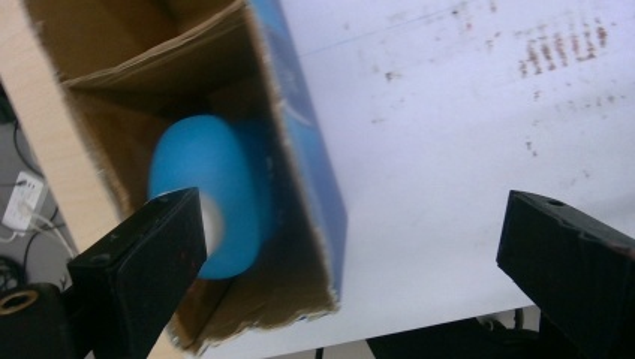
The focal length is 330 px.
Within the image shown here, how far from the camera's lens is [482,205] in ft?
1.045

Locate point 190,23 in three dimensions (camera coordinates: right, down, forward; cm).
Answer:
(-11.5, -14.3, 29.3)

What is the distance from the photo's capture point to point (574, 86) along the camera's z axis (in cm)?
28.5

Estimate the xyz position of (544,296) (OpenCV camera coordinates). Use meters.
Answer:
(0.055, 0.028, 0.078)

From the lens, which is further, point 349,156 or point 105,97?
point 349,156

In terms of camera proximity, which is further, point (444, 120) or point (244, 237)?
point (444, 120)

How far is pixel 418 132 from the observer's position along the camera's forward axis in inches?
12.02

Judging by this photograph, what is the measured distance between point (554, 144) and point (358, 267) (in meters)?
0.220

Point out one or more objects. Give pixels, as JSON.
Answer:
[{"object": "blue bottle", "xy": [205, 195]}]

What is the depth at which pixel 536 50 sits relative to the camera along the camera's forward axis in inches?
11.07

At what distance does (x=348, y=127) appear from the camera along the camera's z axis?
30.9 cm

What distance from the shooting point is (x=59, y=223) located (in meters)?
1.164

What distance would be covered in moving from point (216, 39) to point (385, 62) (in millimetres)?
183

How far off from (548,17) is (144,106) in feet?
1.077

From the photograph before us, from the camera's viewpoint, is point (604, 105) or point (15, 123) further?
point (15, 123)

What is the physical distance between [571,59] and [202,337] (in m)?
0.359

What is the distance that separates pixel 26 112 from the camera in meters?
0.350

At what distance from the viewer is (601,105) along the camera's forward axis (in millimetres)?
287
